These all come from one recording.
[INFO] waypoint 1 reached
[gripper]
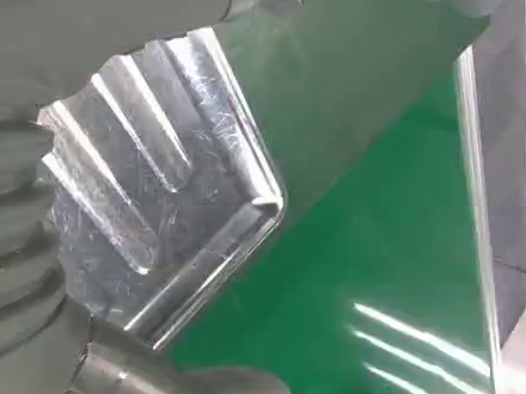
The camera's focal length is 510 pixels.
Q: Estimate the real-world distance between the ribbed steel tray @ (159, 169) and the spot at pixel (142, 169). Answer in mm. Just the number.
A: 11
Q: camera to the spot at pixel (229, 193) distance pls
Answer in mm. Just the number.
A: 325
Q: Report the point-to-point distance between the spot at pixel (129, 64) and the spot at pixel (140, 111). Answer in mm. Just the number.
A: 25
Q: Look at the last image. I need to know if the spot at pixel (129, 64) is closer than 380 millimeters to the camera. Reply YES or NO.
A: YES
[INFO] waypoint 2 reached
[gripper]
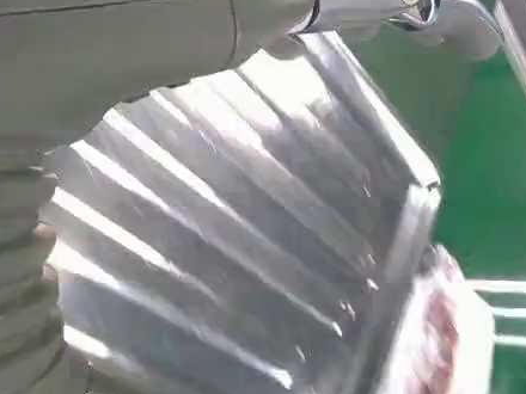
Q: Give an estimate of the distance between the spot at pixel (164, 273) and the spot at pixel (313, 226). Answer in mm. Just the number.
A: 108
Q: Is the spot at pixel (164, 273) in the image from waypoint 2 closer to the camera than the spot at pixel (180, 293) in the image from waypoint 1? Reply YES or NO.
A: YES
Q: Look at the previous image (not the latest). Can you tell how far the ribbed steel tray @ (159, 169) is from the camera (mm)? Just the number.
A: 289
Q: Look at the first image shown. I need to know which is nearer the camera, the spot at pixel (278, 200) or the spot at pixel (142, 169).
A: spot at pixel (142, 169)
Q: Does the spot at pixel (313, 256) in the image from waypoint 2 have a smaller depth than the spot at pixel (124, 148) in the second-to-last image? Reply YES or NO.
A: NO
